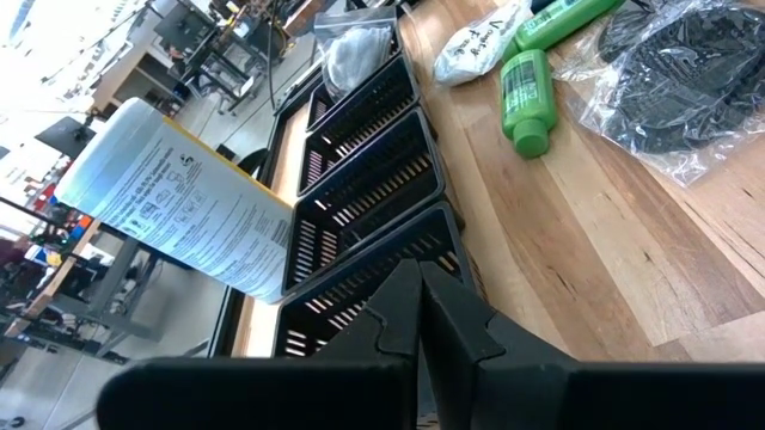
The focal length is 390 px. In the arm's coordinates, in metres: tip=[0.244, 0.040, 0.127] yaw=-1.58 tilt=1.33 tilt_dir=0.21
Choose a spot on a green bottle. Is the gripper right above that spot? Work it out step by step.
Green bottle: at (530, 114)
Spot straight below the gripper: (594, 424)
Error right in the image ≈ 0.049 m, after correcting for the viewing angle (in raw pixels, the point is left of the landing spot)
Error up in the image ≈ 0.182 m
Image right, in the arm's axes = (cos(yaw), sin(yaw)) = (cos(-1.58), sin(-1.58)) = (-0.009, -1.000)
Image up, in the arm's axes = (-sin(yaw), cos(yaw)) = (1.000, -0.009)
Move = error right * image right + error up * image up = 0.049 * (-0.009, -1.000) + 0.182 * (1.000, -0.009) = (0.182, -0.051) m
New position = tip + move = (0.244, 0.040) + (0.182, -0.051) = (0.426, -0.011) m
Distance to move = sqrt(0.182^2 + (-0.051)^2) = 0.189 m
Lined up (within 0.02 m)? 0.189 >= 0.02, so no
